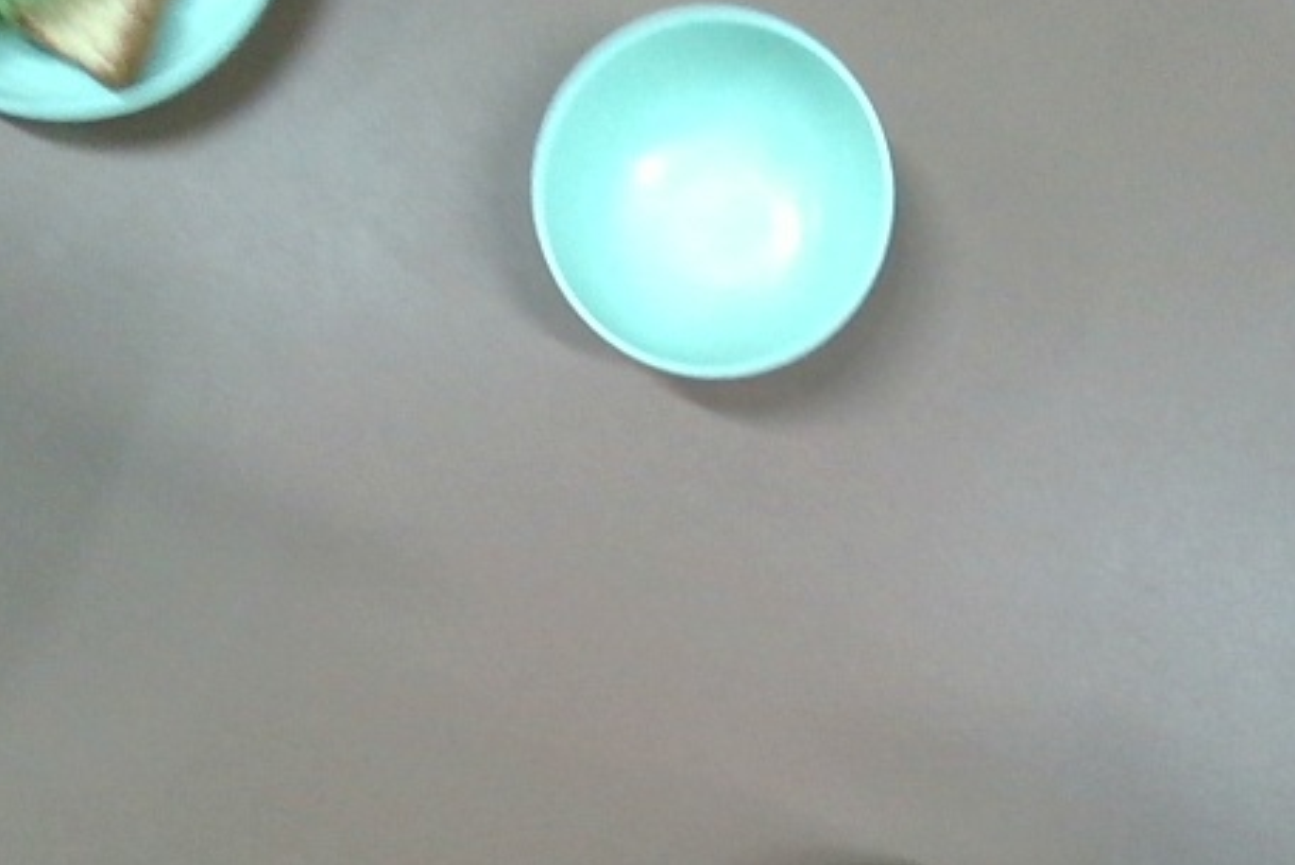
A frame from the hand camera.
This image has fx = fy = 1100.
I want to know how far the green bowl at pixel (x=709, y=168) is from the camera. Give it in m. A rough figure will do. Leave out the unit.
0.45

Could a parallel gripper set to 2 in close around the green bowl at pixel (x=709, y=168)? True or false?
false

